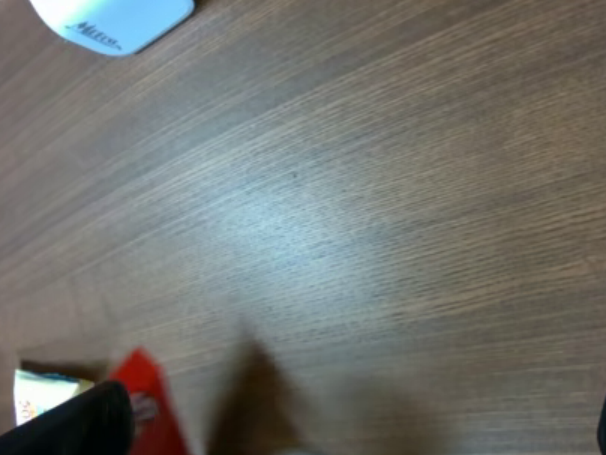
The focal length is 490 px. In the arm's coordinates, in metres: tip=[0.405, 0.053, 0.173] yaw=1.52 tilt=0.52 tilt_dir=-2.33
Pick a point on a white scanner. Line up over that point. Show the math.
White scanner: at (111, 2)
Going straight down, the gripper lands at: (504, 262)
Offset right in the image ≈ -0.232 m
Offset up in the image ≈ 0.152 m
Image right, in the arm's axes = (cos(yaw), sin(yaw)) = (cos(1.52), sin(1.52)) = (0.051, 0.999)
Image up, in the arm's axes = (-sin(yaw), cos(yaw)) = (-0.999, 0.051)
Move = offset right × image right + offset up × image up = -0.232 × (0.051, 0.999) + 0.152 × (-0.999, 0.051) = (-0.164, -0.224) m
Goal = tip + move = (0.405, 0.053) + (-0.164, -0.224) = (0.241, -0.171) m
Length of the move = √((-0.164)² + (-0.224)²) = 0.278 m
Lined up before the move (within 0.02 m)? 0.278 ≥ 0.02, so no
